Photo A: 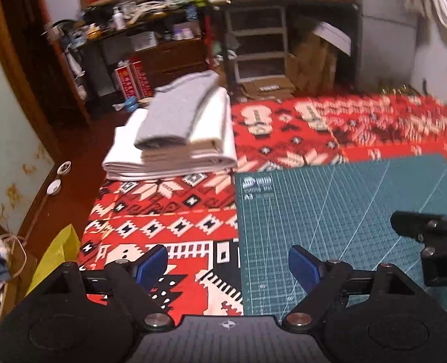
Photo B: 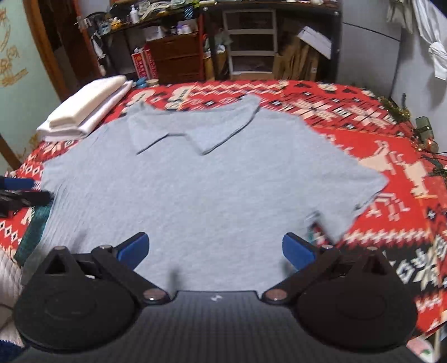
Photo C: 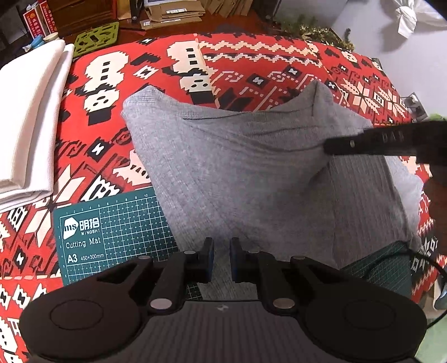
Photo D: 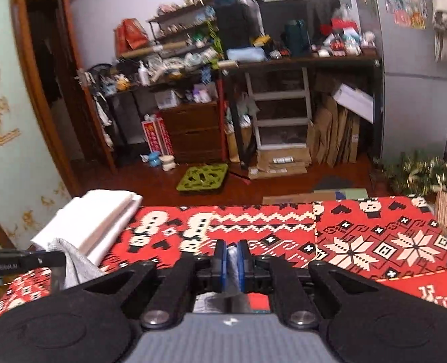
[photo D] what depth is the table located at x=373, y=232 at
It's 396mm away.
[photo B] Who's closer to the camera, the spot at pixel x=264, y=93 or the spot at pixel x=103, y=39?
The spot at pixel x=264, y=93, it seems.
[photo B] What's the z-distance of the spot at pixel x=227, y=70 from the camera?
About 1724mm.
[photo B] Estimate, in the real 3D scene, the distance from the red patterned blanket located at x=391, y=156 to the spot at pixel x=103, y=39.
roughly 2388mm
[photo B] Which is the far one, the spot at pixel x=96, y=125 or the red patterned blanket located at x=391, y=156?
It's the spot at pixel x=96, y=125.
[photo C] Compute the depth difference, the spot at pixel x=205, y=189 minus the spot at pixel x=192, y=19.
Just about -796mm.
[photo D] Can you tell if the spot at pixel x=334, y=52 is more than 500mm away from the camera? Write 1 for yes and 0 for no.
1
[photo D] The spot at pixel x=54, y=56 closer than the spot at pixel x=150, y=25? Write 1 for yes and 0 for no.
0
